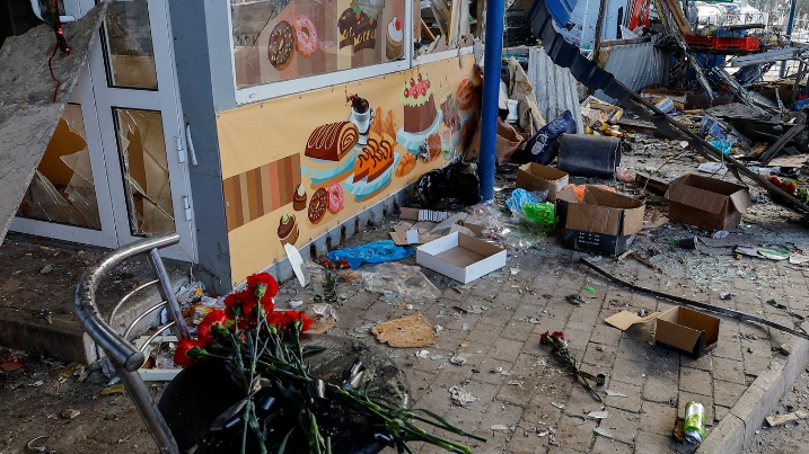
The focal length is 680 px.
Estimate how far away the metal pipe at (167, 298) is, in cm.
211.3
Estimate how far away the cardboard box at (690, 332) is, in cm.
374.4
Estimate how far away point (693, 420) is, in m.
2.990
